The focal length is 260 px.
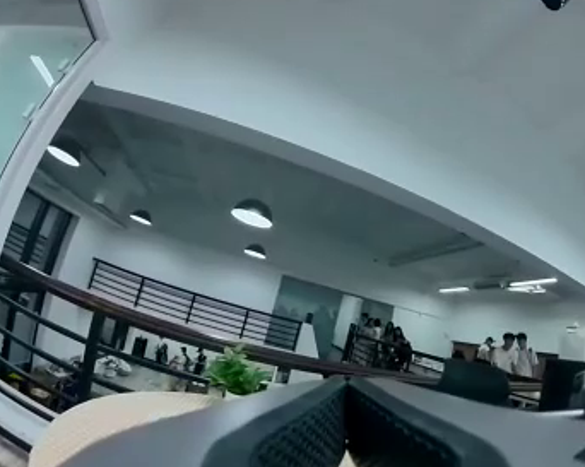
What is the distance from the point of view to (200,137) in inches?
166.33

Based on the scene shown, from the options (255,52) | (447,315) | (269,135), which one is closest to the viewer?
(269,135)

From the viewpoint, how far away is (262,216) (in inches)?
120.74

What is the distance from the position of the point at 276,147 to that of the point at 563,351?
2.253 m

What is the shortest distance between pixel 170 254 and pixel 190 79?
226.61 inches

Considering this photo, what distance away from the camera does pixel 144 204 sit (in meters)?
6.512

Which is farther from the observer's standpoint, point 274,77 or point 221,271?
point 221,271

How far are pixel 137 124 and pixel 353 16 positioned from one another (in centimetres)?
398.3

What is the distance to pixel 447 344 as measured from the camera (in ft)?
19.449

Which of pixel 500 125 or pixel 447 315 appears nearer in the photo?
pixel 500 125

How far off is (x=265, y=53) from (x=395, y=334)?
621.0 cm

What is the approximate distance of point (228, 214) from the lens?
265.73 inches

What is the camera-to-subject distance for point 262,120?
1.549m

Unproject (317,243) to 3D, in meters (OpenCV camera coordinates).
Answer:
(0.627, 0.262, 6.587)

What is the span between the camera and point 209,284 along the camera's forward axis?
6521 mm

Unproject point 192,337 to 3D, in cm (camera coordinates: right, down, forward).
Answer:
(-52.4, 52.1, 125.2)

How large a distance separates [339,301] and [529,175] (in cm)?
549.7

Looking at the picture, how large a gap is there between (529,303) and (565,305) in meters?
0.864

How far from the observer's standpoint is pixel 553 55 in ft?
4.465

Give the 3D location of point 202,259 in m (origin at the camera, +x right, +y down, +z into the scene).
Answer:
(-2.315, 0.638, 6.614)

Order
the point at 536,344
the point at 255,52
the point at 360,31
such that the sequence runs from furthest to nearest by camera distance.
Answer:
the point at 536,344, the point at 360,31, the point at 255,52

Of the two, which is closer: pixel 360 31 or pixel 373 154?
pixel 373 154

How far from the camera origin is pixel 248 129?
1526 millimetres
